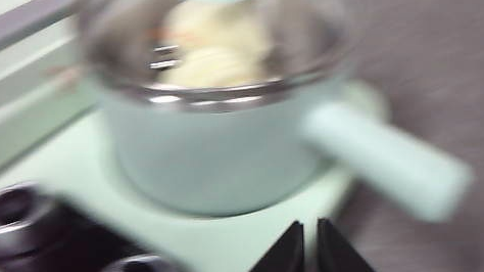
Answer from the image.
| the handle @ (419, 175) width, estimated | 3.0 centimeters |
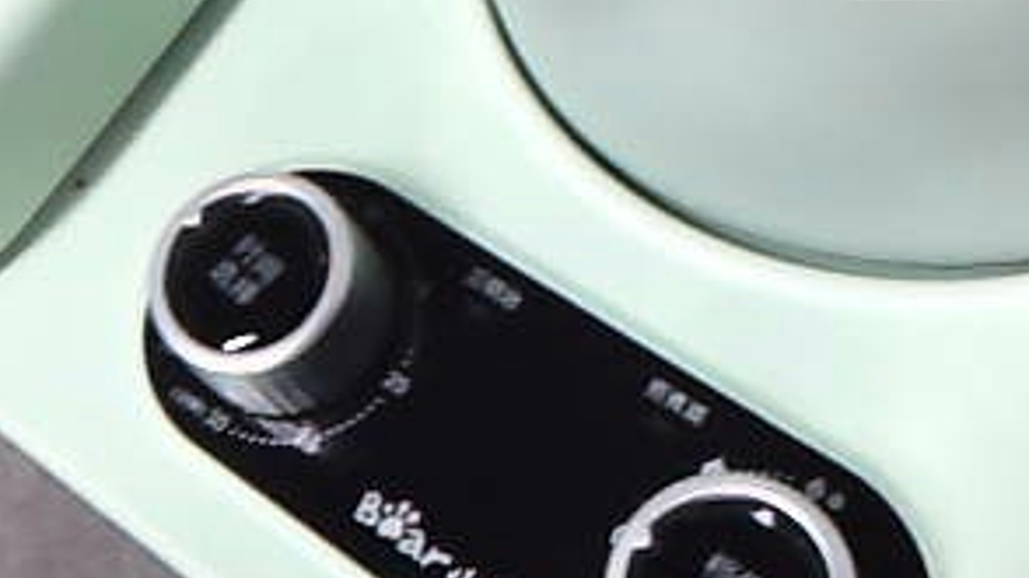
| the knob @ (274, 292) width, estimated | 3.8 centimeters |
